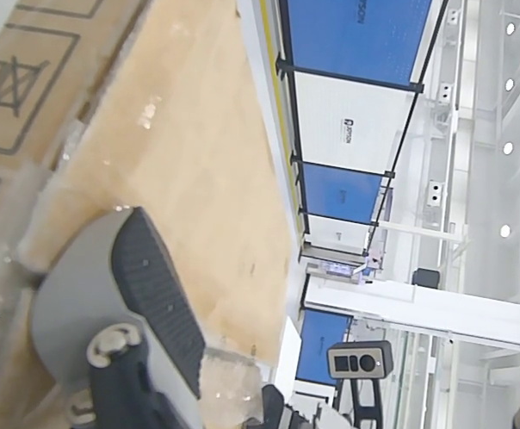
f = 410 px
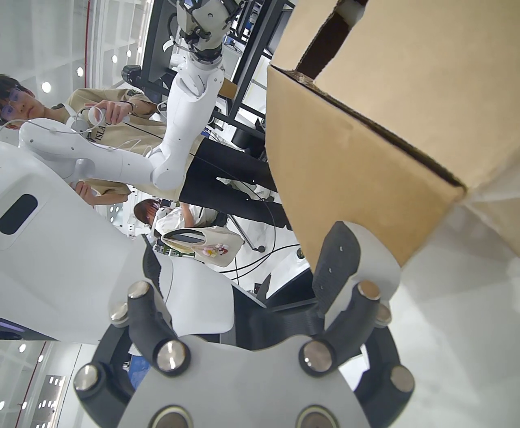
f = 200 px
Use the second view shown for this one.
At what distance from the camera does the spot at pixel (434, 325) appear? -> 0.16 m.
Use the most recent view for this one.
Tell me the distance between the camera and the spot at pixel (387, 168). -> 0.08 m from the camera.
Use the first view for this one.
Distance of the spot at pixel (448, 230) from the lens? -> About 6.25 m from the camera.
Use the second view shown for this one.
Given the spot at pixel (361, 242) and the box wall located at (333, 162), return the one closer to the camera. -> The nearer one is the spot at pixel (361, 242).
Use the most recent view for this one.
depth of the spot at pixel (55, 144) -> 0.39 m, roughly.
